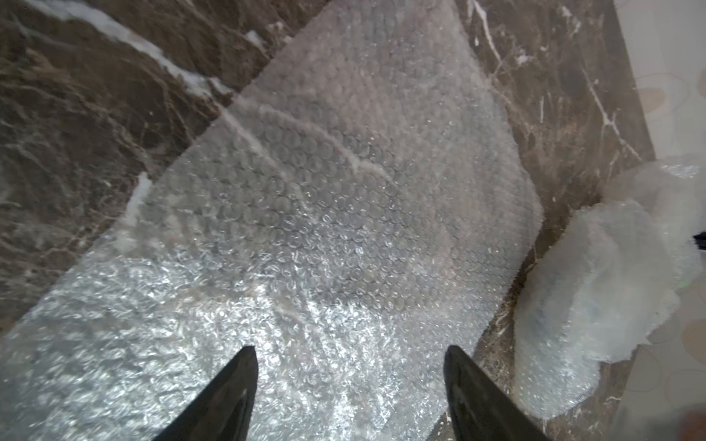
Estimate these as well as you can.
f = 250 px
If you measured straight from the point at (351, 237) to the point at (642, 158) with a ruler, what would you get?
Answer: 22.0 inches.
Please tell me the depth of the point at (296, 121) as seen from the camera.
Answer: 6.1 inches.
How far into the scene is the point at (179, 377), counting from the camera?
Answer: 5.6 inches.
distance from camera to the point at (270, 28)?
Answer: 5.5 inches.
